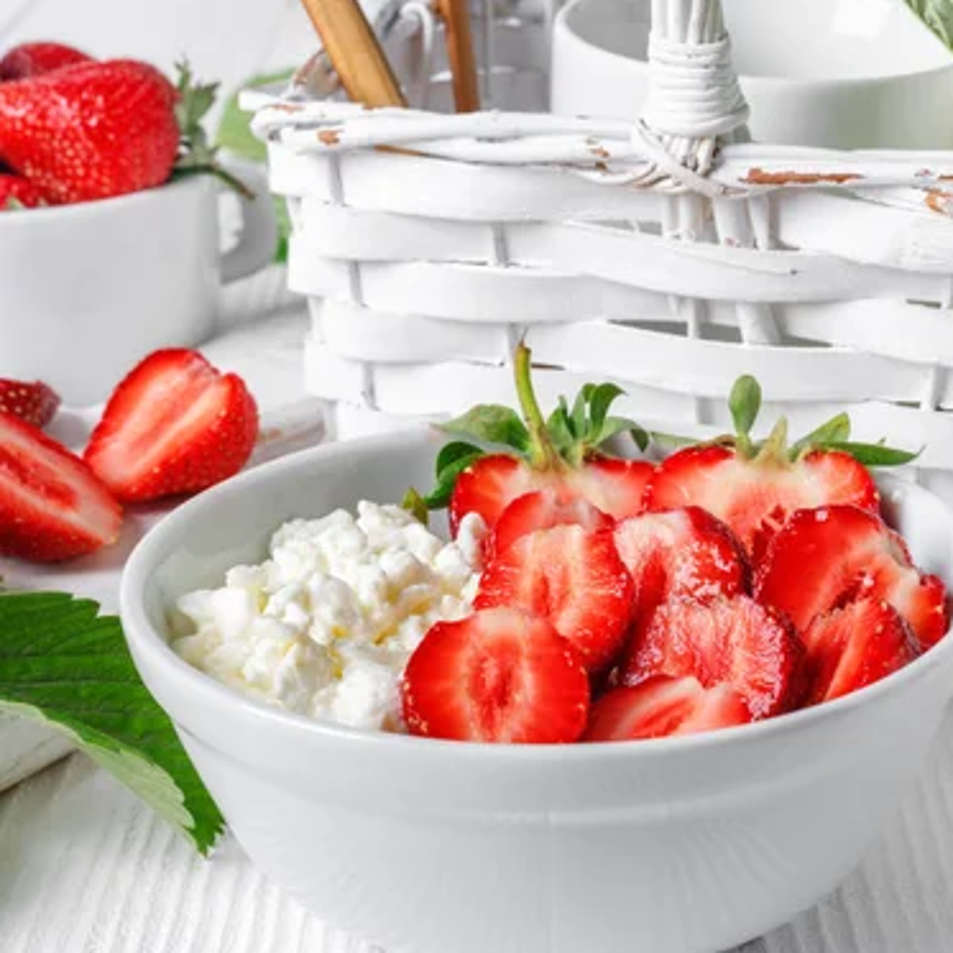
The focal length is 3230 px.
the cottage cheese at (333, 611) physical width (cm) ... 5.3
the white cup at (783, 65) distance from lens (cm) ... 76.7
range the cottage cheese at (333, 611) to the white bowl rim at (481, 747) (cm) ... 5.6
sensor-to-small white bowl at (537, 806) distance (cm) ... 51.0
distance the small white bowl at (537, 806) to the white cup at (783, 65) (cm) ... 29.4
